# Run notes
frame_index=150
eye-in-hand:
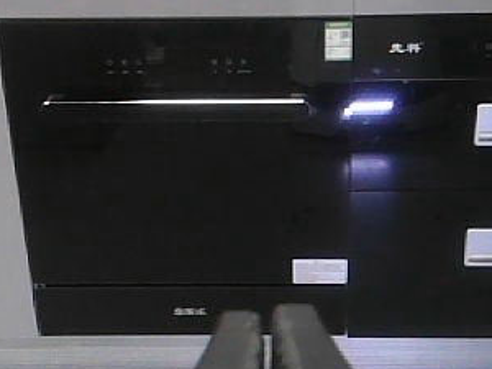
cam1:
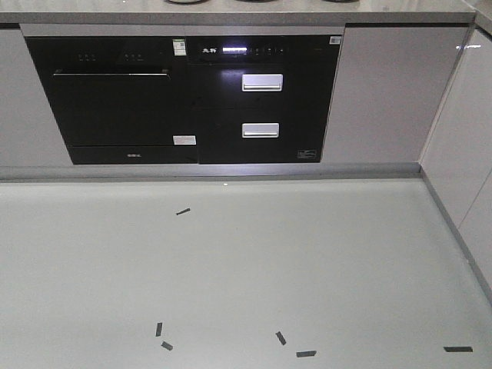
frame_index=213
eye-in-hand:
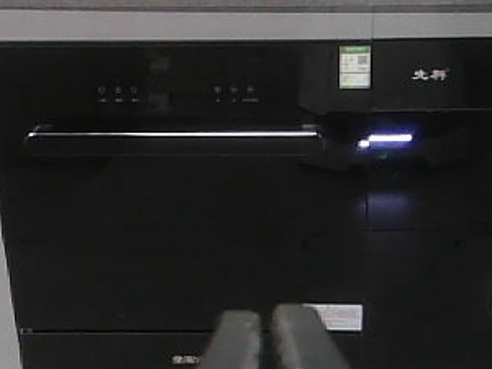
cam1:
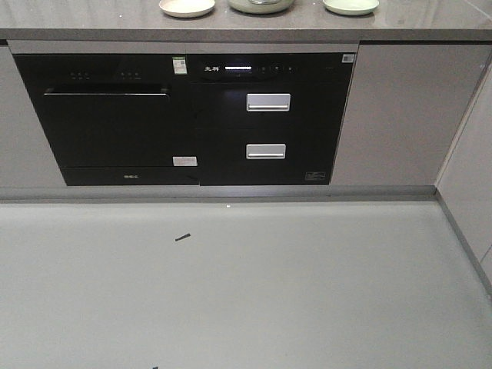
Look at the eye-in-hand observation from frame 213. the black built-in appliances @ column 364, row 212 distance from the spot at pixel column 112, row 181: 1.3 feet
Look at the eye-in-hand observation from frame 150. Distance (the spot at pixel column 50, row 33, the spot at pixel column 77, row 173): 0.8 feet
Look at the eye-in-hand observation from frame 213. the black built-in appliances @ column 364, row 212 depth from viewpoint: 4.1 feet
